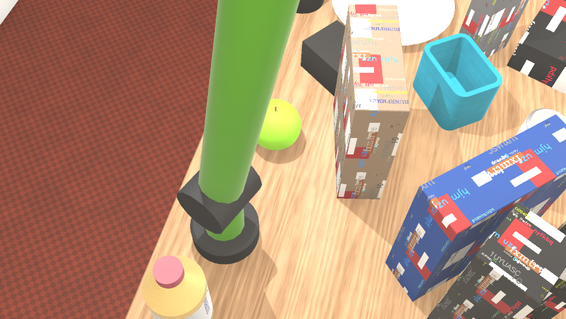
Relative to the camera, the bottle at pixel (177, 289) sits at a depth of 58.8 cm.
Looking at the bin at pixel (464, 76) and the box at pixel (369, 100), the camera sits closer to the box.
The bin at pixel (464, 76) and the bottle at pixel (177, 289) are 54.4 cm apart.
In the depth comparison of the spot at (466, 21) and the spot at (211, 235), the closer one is the spot at (211, 235).
